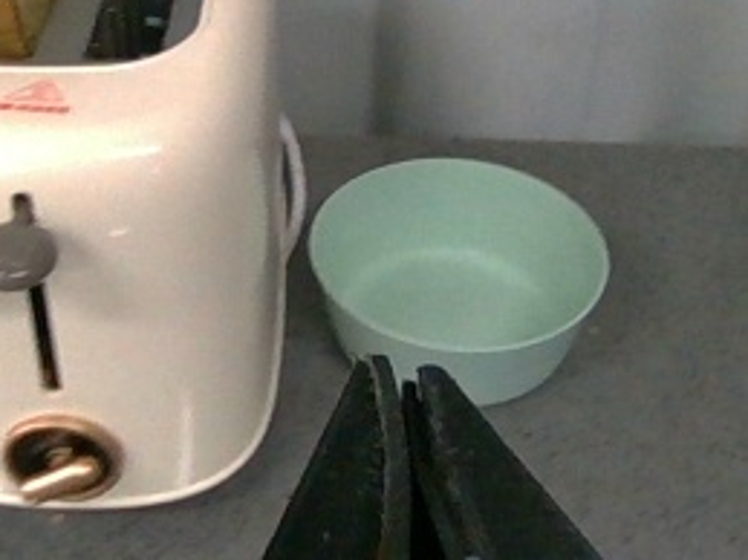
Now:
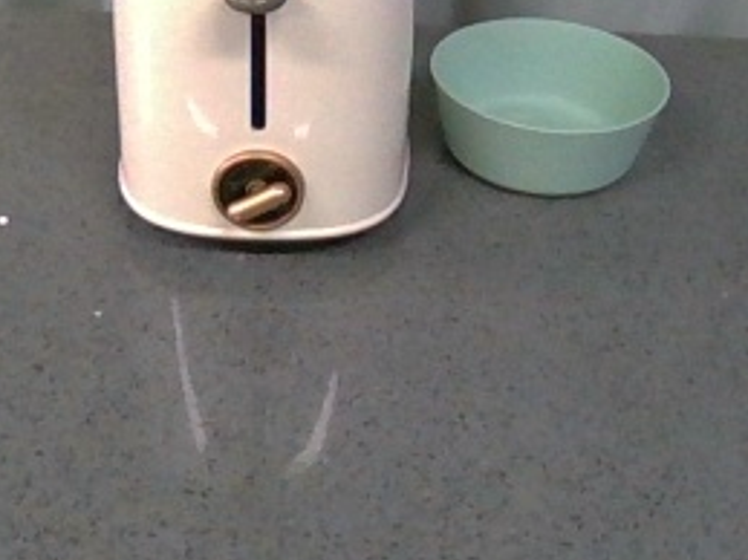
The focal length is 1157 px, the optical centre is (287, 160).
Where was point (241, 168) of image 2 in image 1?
[36, 437]
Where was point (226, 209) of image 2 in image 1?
[22, 483]
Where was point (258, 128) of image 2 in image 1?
[52, 390]
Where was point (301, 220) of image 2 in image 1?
[123, 487]
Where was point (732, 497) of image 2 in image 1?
out of view
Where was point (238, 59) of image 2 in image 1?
[14, 316]
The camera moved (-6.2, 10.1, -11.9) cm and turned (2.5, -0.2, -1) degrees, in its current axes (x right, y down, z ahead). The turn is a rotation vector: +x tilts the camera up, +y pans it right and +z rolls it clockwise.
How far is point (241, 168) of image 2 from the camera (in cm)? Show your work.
Match in image 1: (36, 437)
Lens distortion: small
With the camera's turn undone = (36, 437) rotated by (-2.5, 0.2, 1) degrees = (32, 486)
Parallax in y = 486 - 168 = 318 px
Pixels from centre = 486 - 160 = 326 px
Depth = (focal length · move down - pixels from centre · move ahead) / parallax = (1157 · 10.1 - 326 · (-11.9)) / 318 = (11685.7 - (-3879.4)) / 318 = 15565.1 / 318 = 48.9 cm
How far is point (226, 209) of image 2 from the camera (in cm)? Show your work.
Match in image 1: (22, 483)
Lens distortion: small
With the camera's turn undone = (22, 483) rotated by (-2.5, 0.2, 1) degrees = (17, 533)
Parallax in y = 533 - 209 = 324 px
Pixels from centre = 533 - 160 = 373 px
Depth = (focal length · move down - pixels from centre · move ahead) / parallax = (1157 · 10.1 - 373 · (-11.9)) / 324 = (11685.7 - (-4438.7)) / 324 = 16124.4 / 324 = 49.8 cm
